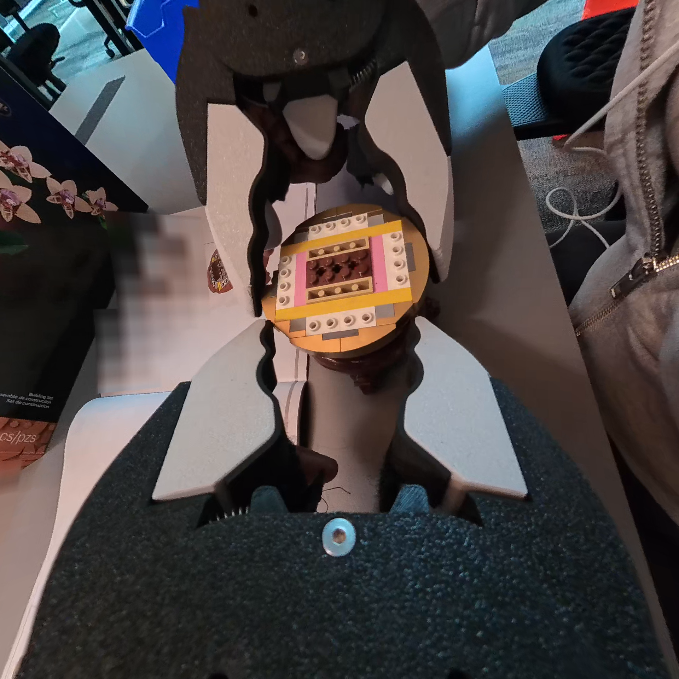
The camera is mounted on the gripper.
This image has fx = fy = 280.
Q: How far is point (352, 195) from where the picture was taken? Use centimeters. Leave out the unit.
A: 24.5
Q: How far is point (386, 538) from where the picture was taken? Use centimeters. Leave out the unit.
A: 4.9
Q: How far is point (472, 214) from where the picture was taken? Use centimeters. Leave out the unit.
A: 20.5
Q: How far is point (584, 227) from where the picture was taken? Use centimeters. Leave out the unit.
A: 27.1
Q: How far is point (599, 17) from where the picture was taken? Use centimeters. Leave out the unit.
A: 25.9
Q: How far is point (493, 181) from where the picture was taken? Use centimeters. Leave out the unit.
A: 21.2
